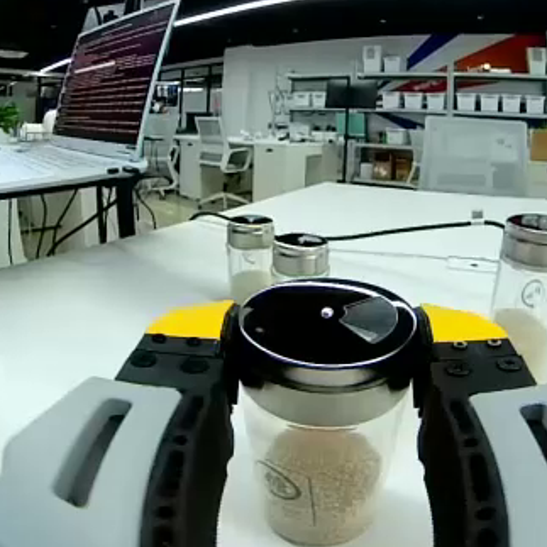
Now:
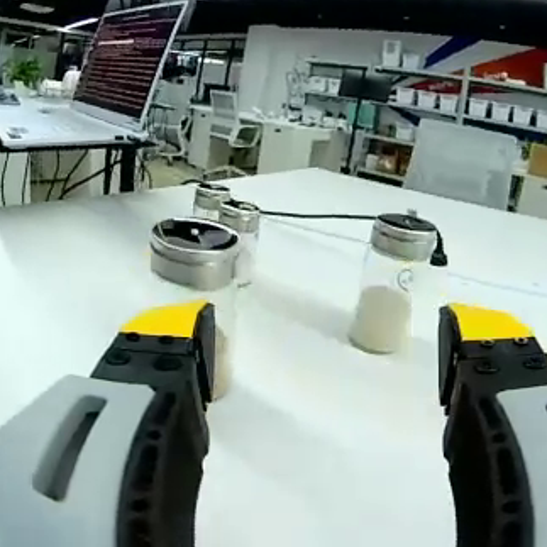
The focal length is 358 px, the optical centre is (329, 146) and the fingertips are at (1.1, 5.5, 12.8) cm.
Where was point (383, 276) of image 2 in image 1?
[511, 295]
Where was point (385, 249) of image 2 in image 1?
[523, 260]
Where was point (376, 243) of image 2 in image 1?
[512, 254]
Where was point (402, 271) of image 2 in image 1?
[528, 284]
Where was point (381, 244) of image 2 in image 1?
[520, 255]
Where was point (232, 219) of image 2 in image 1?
[294, 259]
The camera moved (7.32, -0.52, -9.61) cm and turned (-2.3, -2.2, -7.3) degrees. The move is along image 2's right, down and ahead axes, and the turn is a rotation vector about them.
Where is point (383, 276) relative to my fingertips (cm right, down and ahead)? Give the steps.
Same point in image 1: (511, 295)
Lens distortion: too large to triangulate
Depth by eye: about 28.2 cm
Right of the camera: about 4.5 cm
Down from the camera: about 10.9 cm
Offset = (right, down, depth) - fingertips = (4.5, 10.9, 28.2) - (1.1, 5.5, 12.8) = (3.4, 5.4, 15.4) cm
Between the fingers? no
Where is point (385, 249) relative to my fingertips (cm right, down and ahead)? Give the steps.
Same point in image 1: (523, 260)
Lens distortion: too large to triangulate
Depth by eye: about 28.0 cm
Right of the camera: about 4.6 cm
Down from the camera: about 8.4 cm
Offset = (right, down, depth) - fingertips = (4.6, 8.4, 28.0) - (1.1, 5.5, 12.8) = (3.5, 2.9, 15.2) cm
Between the fingers? no
